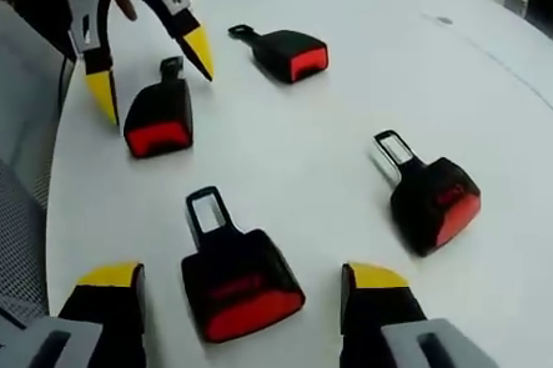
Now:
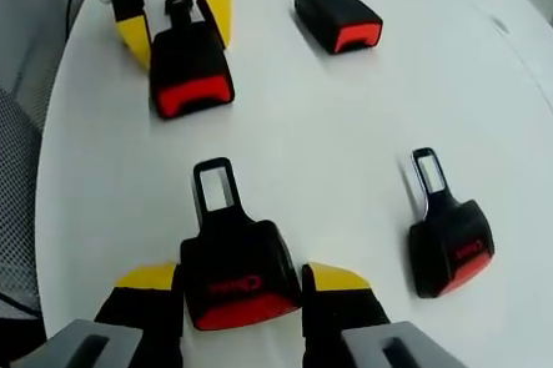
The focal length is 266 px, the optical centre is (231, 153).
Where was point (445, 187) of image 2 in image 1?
[412, 156]
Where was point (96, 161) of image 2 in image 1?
[99, 205]
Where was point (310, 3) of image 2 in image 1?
[263, 47]
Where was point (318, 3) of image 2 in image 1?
[271, 45]
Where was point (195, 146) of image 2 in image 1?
[183, 177]
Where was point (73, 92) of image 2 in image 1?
[71, 154]
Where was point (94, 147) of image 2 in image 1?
[95, 194]
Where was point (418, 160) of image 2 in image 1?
[381, 141]
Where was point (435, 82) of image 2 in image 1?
[387, 82]
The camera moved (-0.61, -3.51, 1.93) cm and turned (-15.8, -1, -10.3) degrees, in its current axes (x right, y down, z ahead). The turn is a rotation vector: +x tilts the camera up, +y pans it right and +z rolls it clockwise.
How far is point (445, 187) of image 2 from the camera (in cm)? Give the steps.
Match in image 1: (412, 156)
Lens distortion: too large to triangulate
Depth by eye ≈ 12.3 cm
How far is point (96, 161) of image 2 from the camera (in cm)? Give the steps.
Match in image 1: (99, 205)
Lens distortion: too large to triangulate
Depth by eye ≈ 16.5 cm
